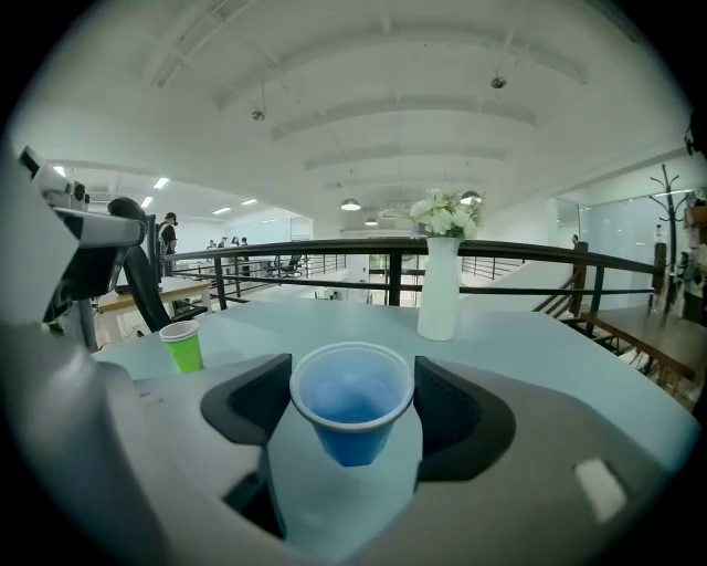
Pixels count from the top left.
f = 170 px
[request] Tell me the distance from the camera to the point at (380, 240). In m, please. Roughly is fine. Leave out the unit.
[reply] 0.8
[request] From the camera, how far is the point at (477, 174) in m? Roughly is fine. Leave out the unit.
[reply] 3.6
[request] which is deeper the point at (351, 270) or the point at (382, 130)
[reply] point at (351, 270)
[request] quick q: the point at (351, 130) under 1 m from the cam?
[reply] No
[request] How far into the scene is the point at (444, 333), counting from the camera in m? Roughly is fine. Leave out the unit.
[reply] 0.4
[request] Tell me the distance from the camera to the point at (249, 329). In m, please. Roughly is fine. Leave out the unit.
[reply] 0.4
